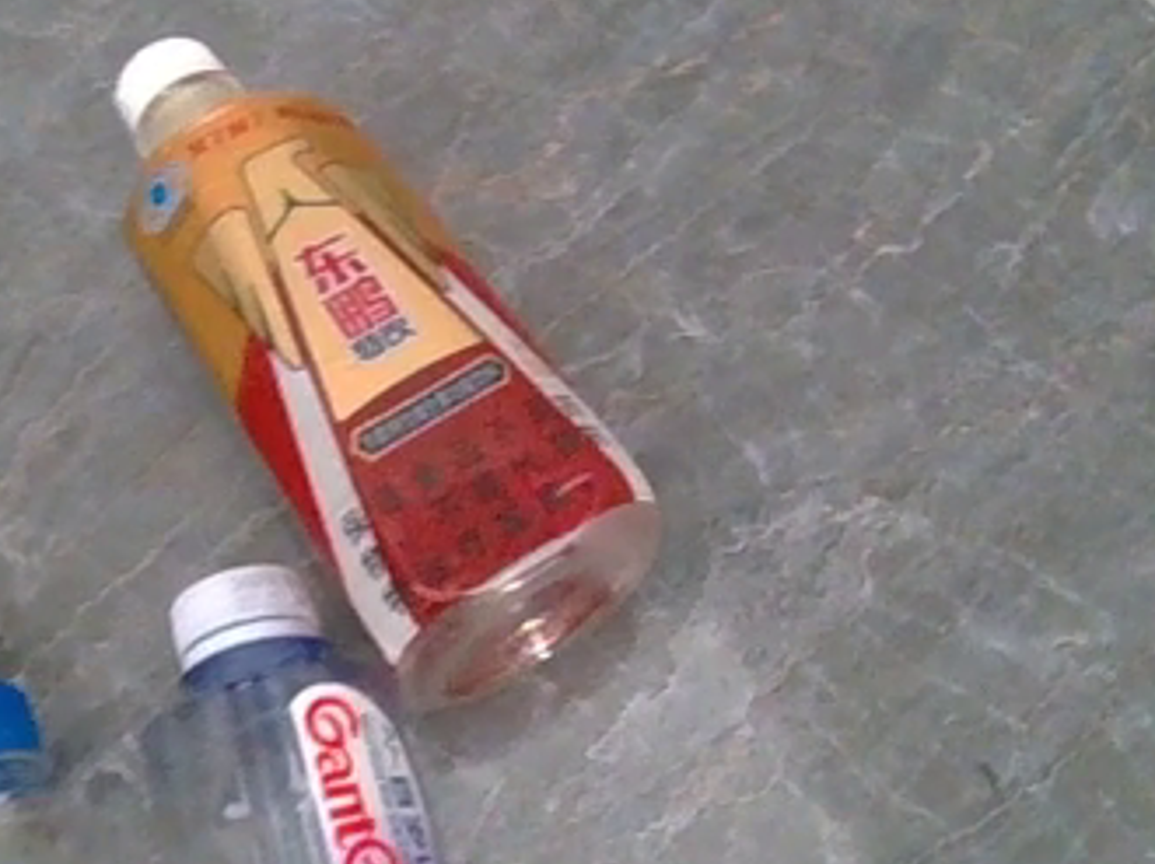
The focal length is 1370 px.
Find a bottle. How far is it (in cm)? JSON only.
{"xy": [477, 512], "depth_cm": 27.3}
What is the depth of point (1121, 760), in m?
0.304
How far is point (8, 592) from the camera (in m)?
0.347
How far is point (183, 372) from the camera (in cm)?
36.8
